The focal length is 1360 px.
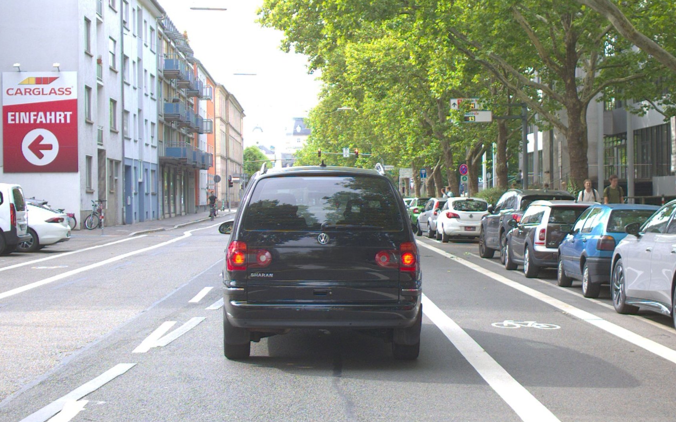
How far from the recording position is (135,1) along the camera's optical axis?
66937mm

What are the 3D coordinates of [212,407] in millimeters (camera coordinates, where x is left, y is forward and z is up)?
(880, 9560, -1369)

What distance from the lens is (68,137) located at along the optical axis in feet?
180

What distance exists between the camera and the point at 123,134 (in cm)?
6280

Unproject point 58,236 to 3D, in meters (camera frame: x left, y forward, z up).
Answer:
(7.56, 36.79, -0.68)

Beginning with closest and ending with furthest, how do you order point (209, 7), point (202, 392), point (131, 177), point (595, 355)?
point (202, 392)
point (595, 355)
point (209, 7)
point (131, 177)

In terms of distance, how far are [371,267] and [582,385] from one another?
1.94m

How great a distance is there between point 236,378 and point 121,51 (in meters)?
53.0

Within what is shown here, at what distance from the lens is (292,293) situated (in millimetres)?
11045

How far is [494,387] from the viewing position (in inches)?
422

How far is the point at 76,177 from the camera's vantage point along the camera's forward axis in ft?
180

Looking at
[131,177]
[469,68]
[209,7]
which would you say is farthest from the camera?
[131,177]

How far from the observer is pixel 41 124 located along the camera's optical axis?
54762 millimetres

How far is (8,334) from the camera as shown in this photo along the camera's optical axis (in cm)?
1434

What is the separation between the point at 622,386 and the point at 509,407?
173cm

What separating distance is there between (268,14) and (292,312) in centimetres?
3934

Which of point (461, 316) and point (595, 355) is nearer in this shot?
point (595, 355)

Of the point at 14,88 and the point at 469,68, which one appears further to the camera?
the point at 469,68

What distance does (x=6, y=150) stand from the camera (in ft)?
180

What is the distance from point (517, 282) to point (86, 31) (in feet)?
116

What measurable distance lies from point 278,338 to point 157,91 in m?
65.6

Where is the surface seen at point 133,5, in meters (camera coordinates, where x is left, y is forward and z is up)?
(10.01, 66.72, 9.99)

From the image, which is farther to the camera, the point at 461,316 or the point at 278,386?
the point at 461,316
